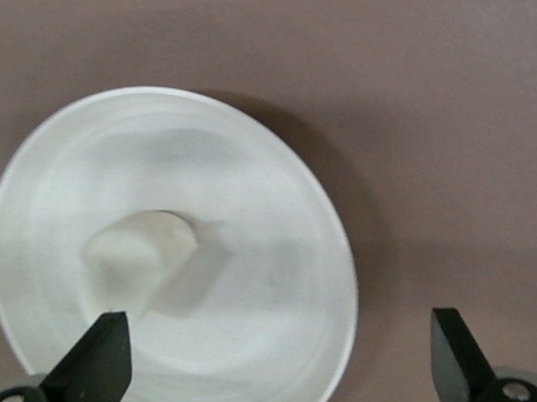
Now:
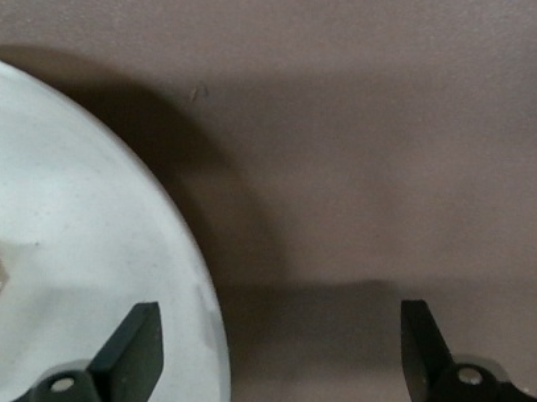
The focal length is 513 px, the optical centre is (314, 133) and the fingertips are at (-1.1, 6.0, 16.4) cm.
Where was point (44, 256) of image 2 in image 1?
[225, 229]
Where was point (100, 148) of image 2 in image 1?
[273, 159]
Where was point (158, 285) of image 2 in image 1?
[303, 251]
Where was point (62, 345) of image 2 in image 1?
[230, 290]
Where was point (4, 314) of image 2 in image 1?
[197, 266]
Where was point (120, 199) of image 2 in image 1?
[281, 194]
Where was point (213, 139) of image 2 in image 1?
[343, 154]
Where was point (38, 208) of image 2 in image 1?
[224, 197]
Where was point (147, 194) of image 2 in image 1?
[303, 190]
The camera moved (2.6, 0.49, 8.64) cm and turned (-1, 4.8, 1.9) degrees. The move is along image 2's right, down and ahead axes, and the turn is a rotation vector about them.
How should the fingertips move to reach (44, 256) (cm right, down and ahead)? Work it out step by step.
Same point in image 1: (225, 229)
Lens distortion: small
Corrected for the turn = (225, 229) rotated by (1, -4.8, -1.9) degrees = (183, 225)
Disparity in x = 183 - 44 = 139 px
Pixels from centre = 183 - 314 = -131 px
Depth = (focal length × move right - pixels from centre × move ahead) / disparity = (513 × 2.6 - (-131) × 8.64) / 139 = (1333.8 - (-1131.84)) / 139 = 2465.64 / 139 = 17.7 cm
Right of the camera = (x - centre x) × depth / focal length = (44 - 314) × 17.7 / 513 = -9.3 cm
Down from the camera = (y - centre y) × depth / focal length = (256 - 133) × 17.7 / 513 = 4.2 cm
Offset = (right, down, depth) - fingertips = (-9.3, 4.2, 17.7) - (-1.1, 6.0, 16.4) = (-8.2, -1.8, 1.3) cm
Would closing now pinch that exact spot? no
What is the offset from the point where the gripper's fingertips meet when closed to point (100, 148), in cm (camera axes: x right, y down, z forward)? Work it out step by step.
Same point in image 1: (273, 159)
Lens distortion: small
Corrected for the turn = (273, 159) rotated by (1, -4.8, -1.9) degrees = (230, 152)
Disparity in x = 230 - 100 = 130 px
Pixels from centre = 230 - 314 = -84 px
Depth = (focal length × move right - pixels from centre × move ahead) / disparity = (513 × 2.6 - (-84) × 8.64) / 130 = (1333.8 - (-725.76)) / 130 = 2059.56 / 130 = 15.8 cm
Right of the camera = (x - centre x) × depth / focal length = (100 - 314) × 15.8 / 513 = -6.6 cm
Down from the camera = (y - centre y) × depth / focal length = (148 - 133) × 15.8 / 513 = 0.5 cm
Offset = (right, down, depth) - fingertips = (-6.6, 0.5, 15.8) - (-1.1, 6.0, 16.4) = (-5.5, -5.5, -0.6) cm
Would closing now pinch that exact spot? no
